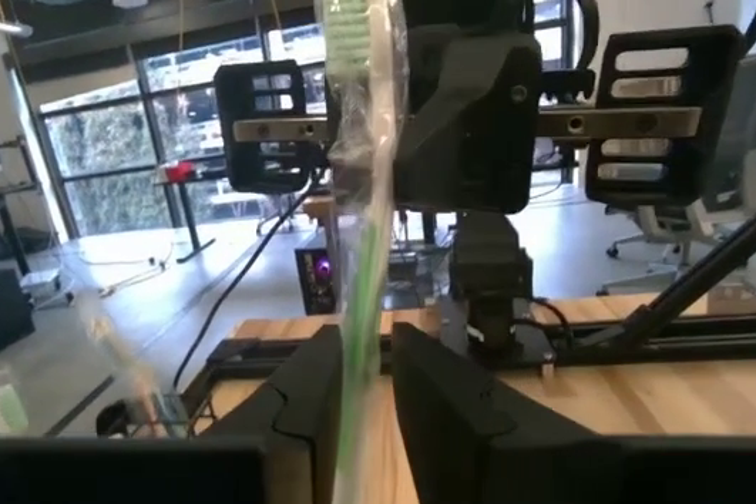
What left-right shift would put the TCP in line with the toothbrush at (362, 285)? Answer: Left: 0.2 centimetres.
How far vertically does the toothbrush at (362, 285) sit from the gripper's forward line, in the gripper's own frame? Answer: Up: 1.3 centimetres.
